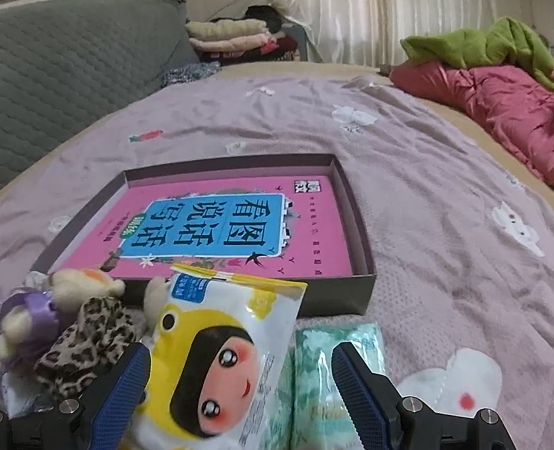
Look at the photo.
What's the camera depth reading for point column 128, row 137?
a: 56 centimetres b: 122 centimetres
a
I need to know: is point column 411, row 324 over 28 centimetres from the camera?
a: Yes b: No
b
Which has the larger depth value, point column 323, row 171 or point column 197, row 291?
a: point column 197, row 291 b: point column 323, row 171
b
Which of the two, point column 414, row 86 or point column 387, row 247, is further from the camera?
a: point column 414, row 86 b: point column 387, row 247
a
Give me the range from the camera to point column 256, row 245.
a: 26 centimetres b: 16 centimetres
a
